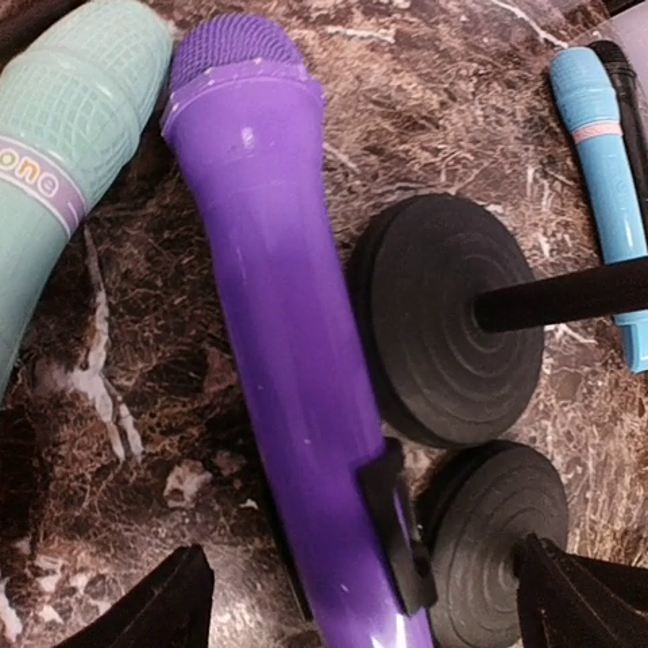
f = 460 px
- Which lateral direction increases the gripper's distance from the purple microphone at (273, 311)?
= right
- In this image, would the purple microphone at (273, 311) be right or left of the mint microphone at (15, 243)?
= right
